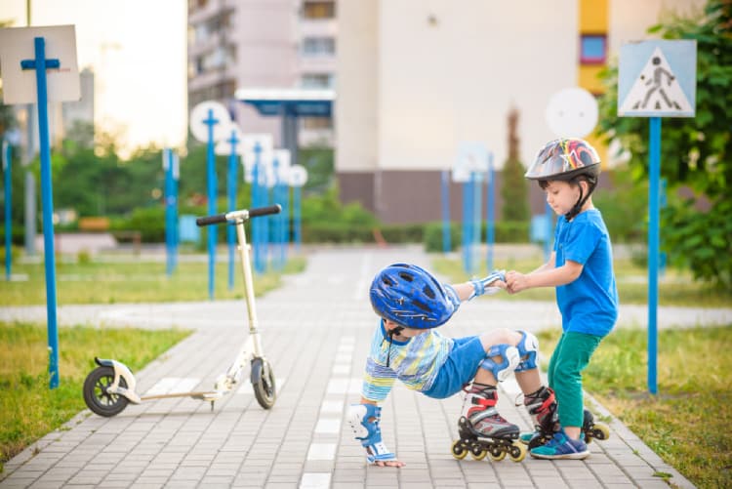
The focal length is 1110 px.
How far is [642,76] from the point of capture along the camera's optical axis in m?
8.50

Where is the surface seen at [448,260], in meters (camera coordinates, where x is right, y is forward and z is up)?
(2.51, 33.66, -0.47)

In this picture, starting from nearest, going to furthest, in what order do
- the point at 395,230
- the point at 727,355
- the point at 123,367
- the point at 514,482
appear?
1. the point at 514,482
2. the point at 123,367
3. the point at 727,355
4. the point at 395,230

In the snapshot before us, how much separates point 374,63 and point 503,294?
4035 cm

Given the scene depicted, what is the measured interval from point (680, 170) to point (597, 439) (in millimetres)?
10583

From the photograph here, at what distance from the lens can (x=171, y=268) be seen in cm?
2605

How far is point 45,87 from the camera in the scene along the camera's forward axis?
27.6 ft

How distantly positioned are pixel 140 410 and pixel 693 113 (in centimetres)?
475

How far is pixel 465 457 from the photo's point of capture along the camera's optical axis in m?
6.19

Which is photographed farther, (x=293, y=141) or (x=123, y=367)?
(x=293, y=141)

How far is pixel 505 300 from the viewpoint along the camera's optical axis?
60.3 feet

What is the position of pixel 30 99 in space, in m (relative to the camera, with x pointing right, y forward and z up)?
(-2.58, 8.52, 1.12)

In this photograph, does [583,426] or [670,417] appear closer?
[583,426]

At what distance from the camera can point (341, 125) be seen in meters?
59.9

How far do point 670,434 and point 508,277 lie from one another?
2.03 m

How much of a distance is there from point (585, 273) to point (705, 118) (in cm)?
1024

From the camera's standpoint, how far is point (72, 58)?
27.6ft

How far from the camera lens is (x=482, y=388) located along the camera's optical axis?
5.89 meters

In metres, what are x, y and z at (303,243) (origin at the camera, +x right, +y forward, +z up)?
(-2.61, 45.94, 0.04)

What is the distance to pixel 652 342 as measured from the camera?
27.9 feet

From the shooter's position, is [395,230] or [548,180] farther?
[395,230]

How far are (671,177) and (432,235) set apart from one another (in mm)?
22912

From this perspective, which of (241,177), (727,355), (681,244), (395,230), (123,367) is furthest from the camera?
(241,177)
